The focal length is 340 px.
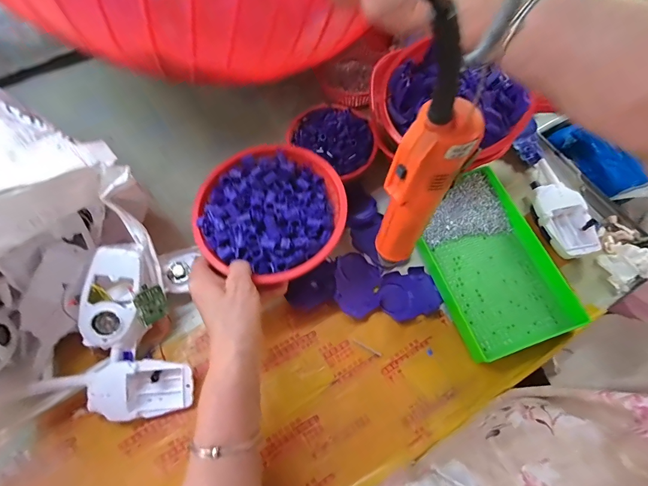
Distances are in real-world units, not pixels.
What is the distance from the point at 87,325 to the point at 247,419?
21.9 cm

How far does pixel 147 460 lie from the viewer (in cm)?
37.5

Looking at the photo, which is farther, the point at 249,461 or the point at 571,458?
the point at 249,461

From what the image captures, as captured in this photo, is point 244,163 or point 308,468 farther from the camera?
point 244,163

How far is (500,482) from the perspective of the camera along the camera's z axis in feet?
0.778

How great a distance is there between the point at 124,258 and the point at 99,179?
0.297ft

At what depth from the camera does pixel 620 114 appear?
24.6 cm

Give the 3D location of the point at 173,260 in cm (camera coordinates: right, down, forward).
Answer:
(-20.2, 2.3, 45.2)

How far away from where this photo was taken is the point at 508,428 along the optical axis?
26.6 centimetres

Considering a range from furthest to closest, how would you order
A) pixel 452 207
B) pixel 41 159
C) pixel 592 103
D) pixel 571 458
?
pixel 452 207, pixel 41 159, pixel 592 103, pixel 571 458

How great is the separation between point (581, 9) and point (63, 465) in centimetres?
64.5

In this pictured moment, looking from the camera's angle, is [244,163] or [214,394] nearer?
[214,394]

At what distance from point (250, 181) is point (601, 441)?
386mm

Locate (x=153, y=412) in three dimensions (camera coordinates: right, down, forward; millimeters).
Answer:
(-196, 195, 386)

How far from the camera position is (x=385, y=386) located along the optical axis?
40.5 cm

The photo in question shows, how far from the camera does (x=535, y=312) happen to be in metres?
0.434

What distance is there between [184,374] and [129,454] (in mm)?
105

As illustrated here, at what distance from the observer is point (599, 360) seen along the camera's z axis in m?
0.737

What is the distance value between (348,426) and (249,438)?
13.5cm

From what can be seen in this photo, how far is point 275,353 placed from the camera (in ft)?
1.382

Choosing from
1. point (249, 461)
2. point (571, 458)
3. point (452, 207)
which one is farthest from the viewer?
point (452, 207)

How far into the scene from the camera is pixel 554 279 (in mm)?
436

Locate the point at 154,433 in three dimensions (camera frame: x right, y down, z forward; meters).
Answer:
(-0.195, 0.219, 0.388)
